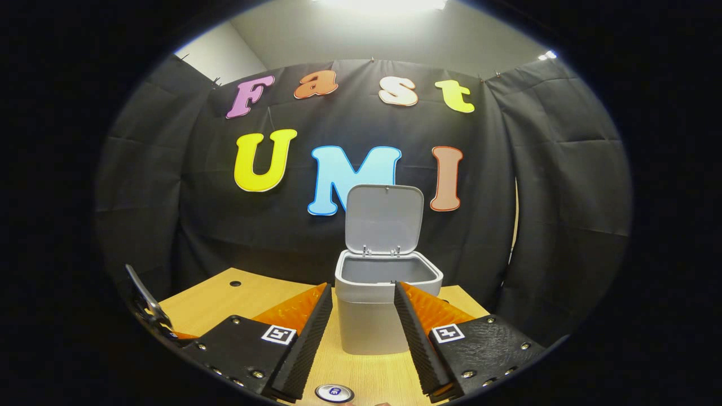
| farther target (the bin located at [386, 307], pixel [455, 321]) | the bin located at [386, 307] |
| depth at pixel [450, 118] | 25.5 inches |
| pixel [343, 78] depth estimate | 25.4 inches |
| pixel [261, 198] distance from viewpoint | 26.2 inches |
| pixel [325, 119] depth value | 25.7 inches |
